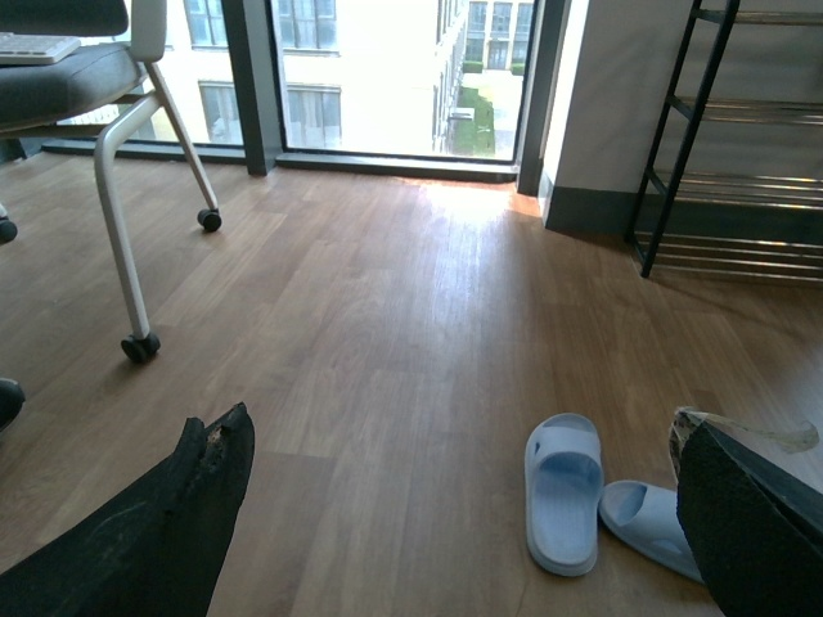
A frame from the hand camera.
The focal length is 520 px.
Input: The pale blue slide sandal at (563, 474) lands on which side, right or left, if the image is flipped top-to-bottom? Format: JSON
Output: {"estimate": "right"}
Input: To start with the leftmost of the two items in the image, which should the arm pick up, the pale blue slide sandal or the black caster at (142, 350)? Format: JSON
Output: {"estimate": "the black caster"}
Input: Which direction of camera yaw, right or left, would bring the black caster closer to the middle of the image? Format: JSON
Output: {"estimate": "left"}
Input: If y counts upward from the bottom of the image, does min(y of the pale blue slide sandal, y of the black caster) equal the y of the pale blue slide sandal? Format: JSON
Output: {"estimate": "yes"}
